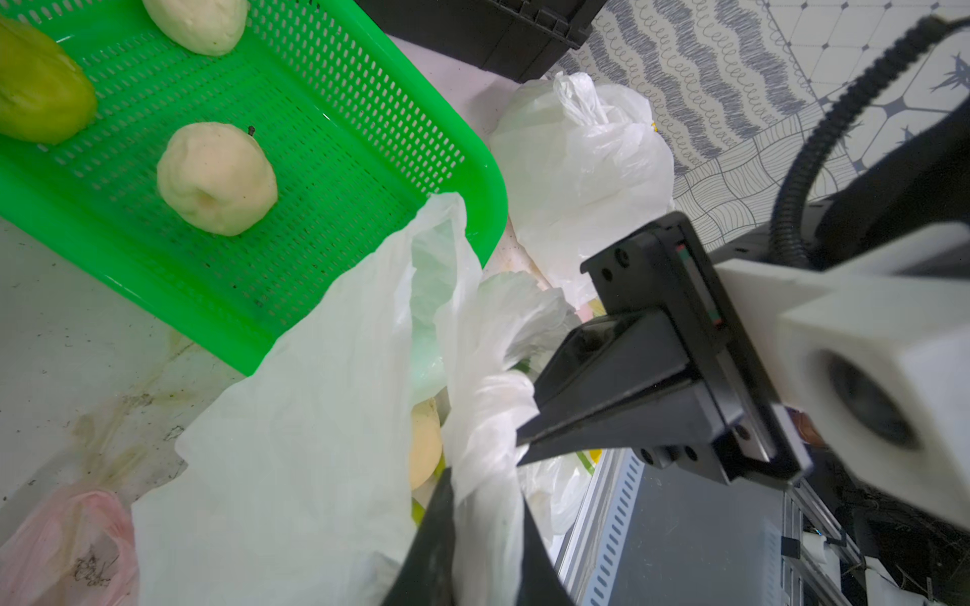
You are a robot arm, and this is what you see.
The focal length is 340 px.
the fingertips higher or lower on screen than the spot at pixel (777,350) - lower
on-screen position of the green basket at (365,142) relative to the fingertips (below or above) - above
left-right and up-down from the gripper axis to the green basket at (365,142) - 11.8 cm to the left, then 6.0 cm up
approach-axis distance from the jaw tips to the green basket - 32.5 cm
